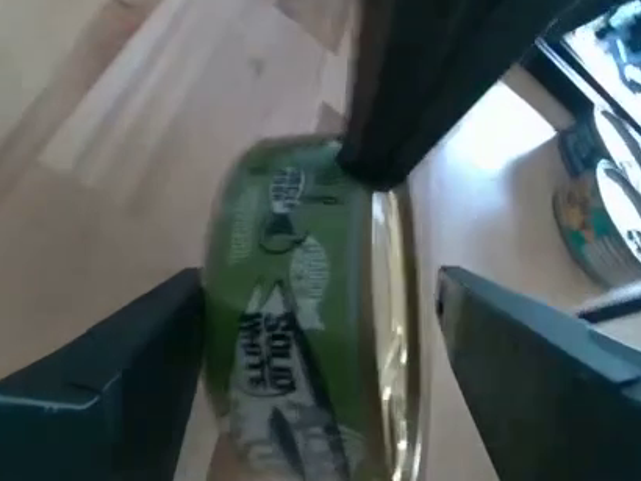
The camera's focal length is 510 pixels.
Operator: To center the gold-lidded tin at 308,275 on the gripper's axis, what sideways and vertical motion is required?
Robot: Left: 6 millimeters, up: 13 millimeters.
